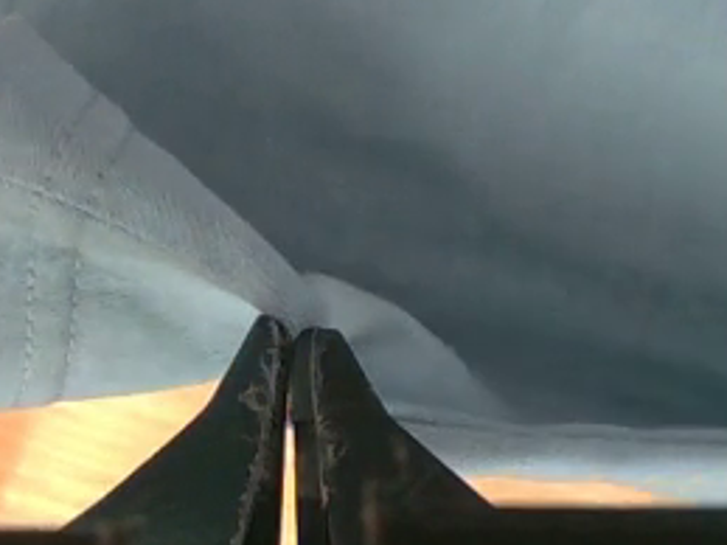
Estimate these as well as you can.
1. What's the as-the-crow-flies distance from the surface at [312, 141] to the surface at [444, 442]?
8 centimetres
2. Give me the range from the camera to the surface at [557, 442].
26 centimetres
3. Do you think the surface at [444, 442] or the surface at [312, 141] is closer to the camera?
The surface at [312, 141]
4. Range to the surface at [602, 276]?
24 centimetres
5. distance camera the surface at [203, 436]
10 centimetres
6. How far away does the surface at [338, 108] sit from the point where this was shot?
21 centimetres
